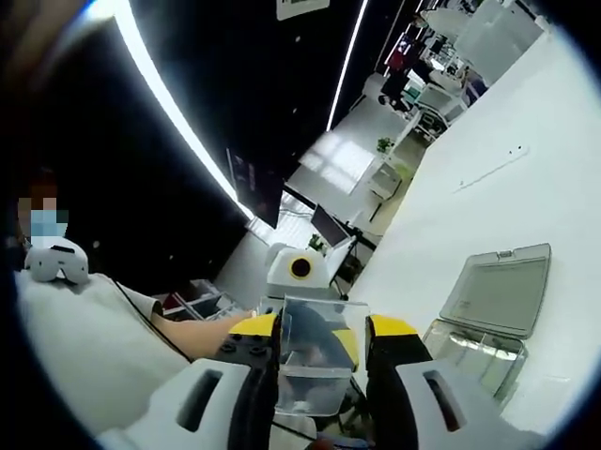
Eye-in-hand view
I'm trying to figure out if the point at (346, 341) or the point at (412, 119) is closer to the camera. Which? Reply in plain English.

That would be the point at (346, 341).

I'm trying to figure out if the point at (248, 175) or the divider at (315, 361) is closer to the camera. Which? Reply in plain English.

That would be the divider at (315, 361).

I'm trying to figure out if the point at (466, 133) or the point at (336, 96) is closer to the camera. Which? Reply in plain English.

That would be the point at (466, 133).

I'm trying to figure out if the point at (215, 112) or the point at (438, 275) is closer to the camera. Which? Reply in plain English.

That would be the point at (438, 275).

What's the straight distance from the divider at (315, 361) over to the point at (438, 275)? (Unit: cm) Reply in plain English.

About 37.2 cm.

